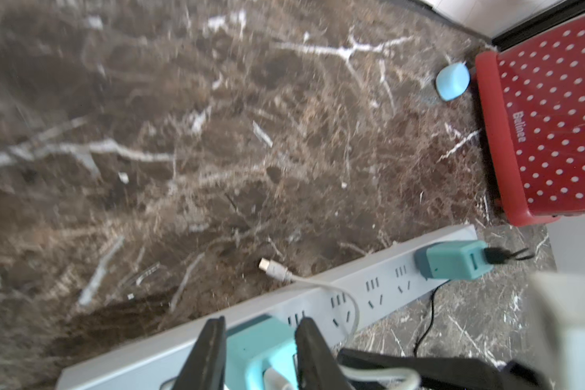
The lateral offset of the teal plastic charger cube at (451, 259) from the gripper fingertips is 17.0 cm right.
To be in line with the white plastic power strip at (110, 387), the fingertips should slide 7.5 cm left.
In my own camera frame, to point at the white plastic power strip at (110, 387) I have to go down.
